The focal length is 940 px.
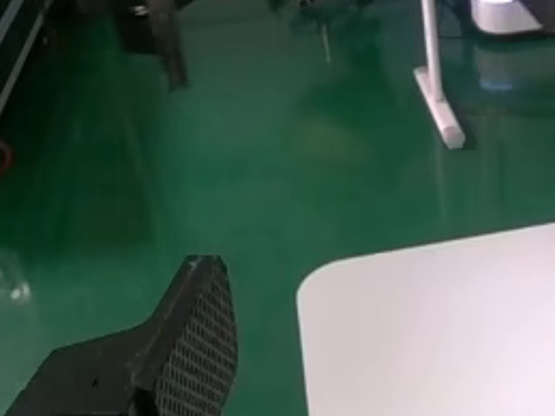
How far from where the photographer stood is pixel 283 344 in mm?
2013

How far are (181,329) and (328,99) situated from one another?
2899 mm

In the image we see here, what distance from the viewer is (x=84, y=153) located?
2.914 meters

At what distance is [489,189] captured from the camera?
2400 mm

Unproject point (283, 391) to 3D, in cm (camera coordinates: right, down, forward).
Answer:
(1.9, 36.4, 188.1)

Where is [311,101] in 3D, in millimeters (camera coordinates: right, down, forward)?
(118, -333, 2996)

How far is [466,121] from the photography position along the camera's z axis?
2.742m

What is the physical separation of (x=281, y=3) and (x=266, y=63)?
0.616 meters

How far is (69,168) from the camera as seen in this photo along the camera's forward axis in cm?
283.8

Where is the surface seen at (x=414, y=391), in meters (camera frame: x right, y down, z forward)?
(0.112, 0.149, 0.751)

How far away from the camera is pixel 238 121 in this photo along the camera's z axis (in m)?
2.946

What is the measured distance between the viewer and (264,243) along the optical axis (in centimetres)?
235.1

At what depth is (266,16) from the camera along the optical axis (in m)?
3.701

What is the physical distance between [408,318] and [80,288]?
62.52 inches

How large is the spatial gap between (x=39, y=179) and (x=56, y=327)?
72.6 centimetres

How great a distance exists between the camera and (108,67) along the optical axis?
3453mm

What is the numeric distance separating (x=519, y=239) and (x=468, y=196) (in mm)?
1515
